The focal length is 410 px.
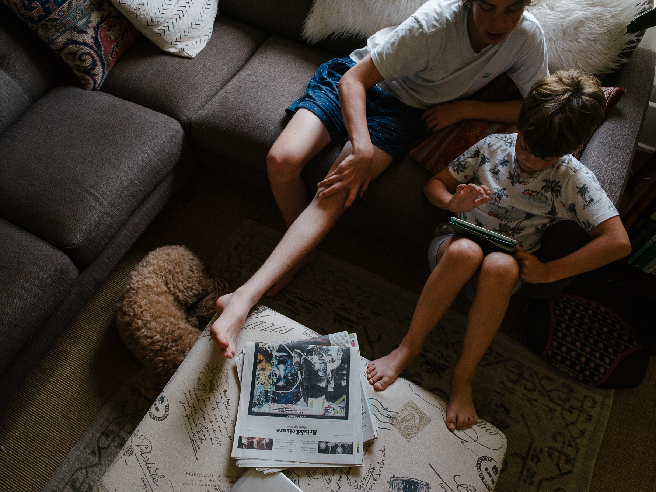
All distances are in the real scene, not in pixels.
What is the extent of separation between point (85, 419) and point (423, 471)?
3.61 feet

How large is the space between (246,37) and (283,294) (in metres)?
1.09

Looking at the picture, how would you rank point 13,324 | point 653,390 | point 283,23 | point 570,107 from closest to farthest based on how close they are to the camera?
point 570,107 → point 13,324 → point 653,390 → point 283,23

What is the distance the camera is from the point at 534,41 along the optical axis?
1.17 metres

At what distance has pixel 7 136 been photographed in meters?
1.40

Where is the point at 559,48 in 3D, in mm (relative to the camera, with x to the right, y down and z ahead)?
(732, -622, 1274)

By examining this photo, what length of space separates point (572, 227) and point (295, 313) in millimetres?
928

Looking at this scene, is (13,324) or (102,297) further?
(102,297)

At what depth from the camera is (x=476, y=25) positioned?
108 cm

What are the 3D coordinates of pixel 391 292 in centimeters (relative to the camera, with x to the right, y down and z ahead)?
(24, 18, 153)

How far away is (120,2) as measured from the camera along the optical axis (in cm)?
145

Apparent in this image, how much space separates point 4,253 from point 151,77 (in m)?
0.80

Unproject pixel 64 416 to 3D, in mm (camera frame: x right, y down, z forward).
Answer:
(-871, 564, 1352)

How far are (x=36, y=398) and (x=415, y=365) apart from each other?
1.29m

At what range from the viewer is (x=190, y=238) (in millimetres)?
1681

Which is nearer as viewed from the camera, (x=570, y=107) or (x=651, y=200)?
(x=570, y=107)

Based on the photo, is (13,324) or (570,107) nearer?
(570,107)

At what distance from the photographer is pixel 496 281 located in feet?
3.55

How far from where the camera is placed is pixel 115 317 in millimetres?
1518

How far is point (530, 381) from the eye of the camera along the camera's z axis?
1368 mm

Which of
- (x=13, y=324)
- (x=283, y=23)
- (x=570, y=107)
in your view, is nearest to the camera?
(x=570, y=107)

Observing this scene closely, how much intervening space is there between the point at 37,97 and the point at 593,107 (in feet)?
5.97

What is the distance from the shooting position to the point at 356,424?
3.23 feet
